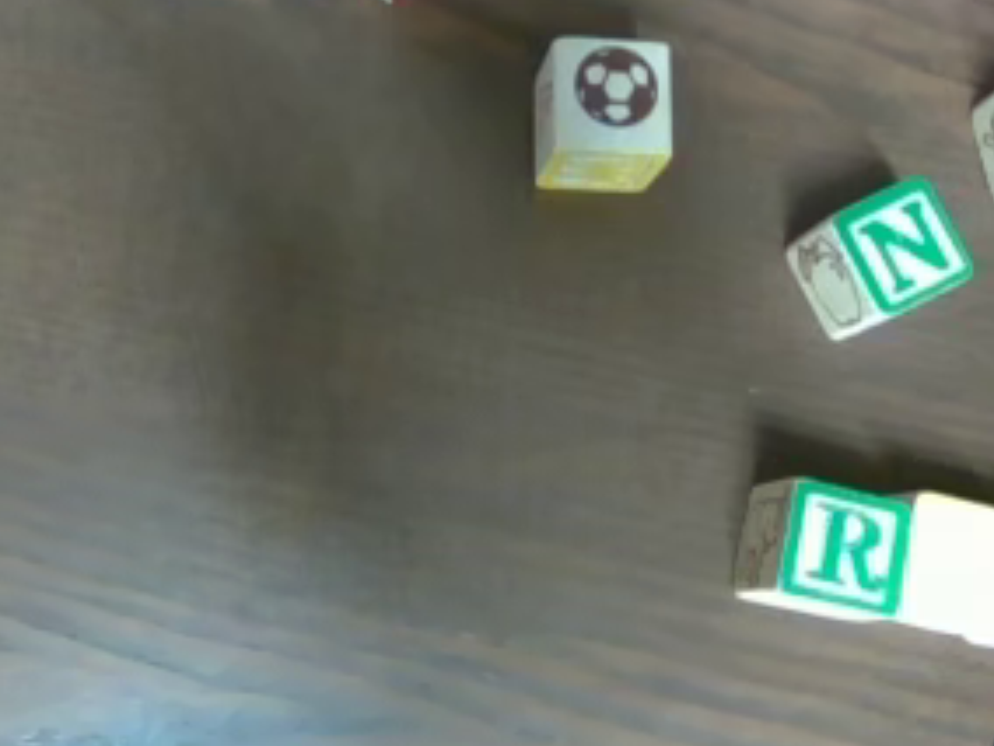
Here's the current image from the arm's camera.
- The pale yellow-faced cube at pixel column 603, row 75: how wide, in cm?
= 3.3
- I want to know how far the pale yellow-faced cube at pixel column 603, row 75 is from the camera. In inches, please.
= 11.2
